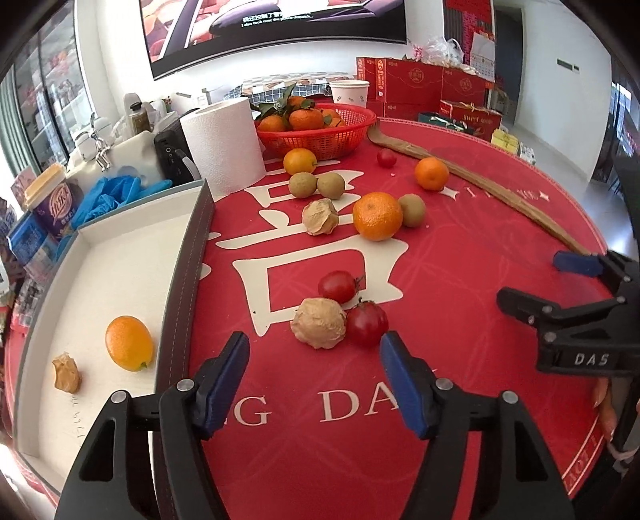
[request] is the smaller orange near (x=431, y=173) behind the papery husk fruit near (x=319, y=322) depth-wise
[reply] yes
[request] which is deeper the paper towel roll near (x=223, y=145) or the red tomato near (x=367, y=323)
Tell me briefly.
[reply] Looks like the paper towel roll.
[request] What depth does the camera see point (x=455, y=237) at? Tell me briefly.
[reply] Somewhere near 182 millimeters.
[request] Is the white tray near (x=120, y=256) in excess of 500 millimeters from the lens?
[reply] no
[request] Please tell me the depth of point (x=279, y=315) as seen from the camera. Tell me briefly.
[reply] Roughly 151 millimeters.
